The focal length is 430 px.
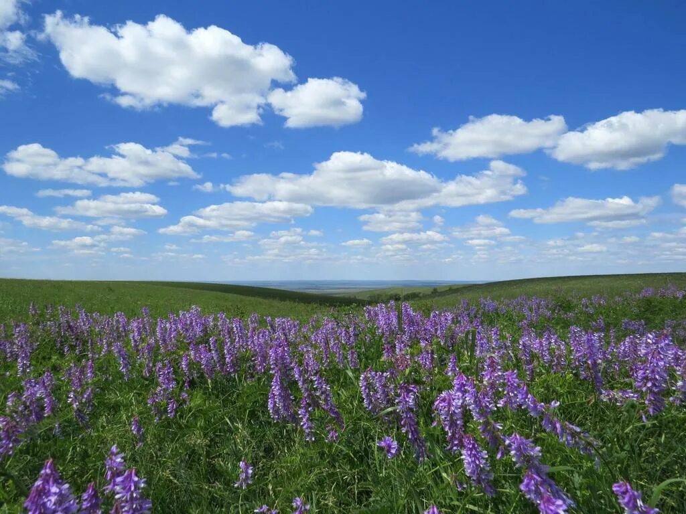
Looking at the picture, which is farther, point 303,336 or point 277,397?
point 303,336

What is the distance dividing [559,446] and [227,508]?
345 centimetres

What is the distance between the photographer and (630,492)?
8.04 feet

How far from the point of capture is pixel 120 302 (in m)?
21.8

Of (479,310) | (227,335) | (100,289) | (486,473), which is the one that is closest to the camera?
(486,473)

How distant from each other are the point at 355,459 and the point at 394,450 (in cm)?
93

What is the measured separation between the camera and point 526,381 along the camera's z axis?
6.23m

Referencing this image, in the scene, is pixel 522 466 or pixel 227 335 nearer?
pixel 522 466

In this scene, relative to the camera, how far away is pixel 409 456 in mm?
4574

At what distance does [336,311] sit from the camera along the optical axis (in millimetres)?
15734

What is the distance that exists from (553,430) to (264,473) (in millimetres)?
3268

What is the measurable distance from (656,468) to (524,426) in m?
1.33

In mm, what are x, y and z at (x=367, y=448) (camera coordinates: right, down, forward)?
(303, 2380, 5297)

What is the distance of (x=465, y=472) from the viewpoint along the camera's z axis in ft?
12.7

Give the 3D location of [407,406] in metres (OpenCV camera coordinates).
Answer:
(0.66, 1.52, 4.35)

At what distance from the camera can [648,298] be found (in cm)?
1855

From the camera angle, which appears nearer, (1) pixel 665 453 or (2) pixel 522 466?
(2) pixel 522 466

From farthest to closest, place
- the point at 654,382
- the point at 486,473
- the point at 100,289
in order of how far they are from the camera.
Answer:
the point at 100,289 → the point at 654,382 → the point at 486,473

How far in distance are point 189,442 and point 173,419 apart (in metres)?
0.92

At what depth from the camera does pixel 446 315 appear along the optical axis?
10055 mm

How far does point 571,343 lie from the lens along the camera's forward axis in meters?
7.32

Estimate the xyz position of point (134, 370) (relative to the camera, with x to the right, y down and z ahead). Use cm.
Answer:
(-411, 224, 841)

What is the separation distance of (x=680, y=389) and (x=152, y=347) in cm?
883
